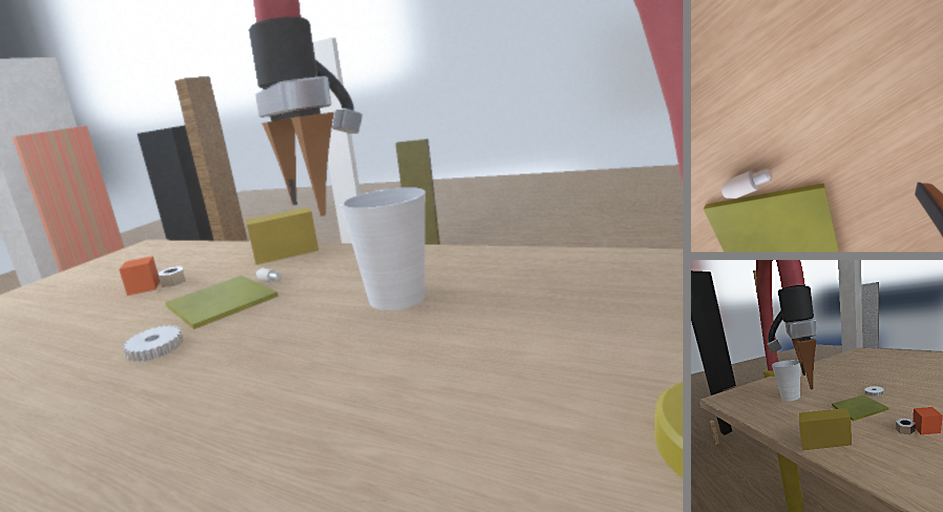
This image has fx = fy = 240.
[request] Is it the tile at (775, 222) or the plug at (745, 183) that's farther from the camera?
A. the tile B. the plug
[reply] A. the tile
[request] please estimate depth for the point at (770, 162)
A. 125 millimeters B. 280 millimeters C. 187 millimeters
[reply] C. 187 millimeters
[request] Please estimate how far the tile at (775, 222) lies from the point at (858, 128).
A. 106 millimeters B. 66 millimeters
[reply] A. 106 millimeters
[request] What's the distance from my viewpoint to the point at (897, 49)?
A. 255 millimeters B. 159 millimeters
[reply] B. 159 millimeters
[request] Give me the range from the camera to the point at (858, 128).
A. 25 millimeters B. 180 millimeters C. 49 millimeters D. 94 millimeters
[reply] B. 180 millimeters
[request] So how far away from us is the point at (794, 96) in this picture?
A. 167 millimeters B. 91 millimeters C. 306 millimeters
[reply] A. 167 millimeters
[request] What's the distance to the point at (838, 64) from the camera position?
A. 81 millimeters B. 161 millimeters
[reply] B. 161 millimeters
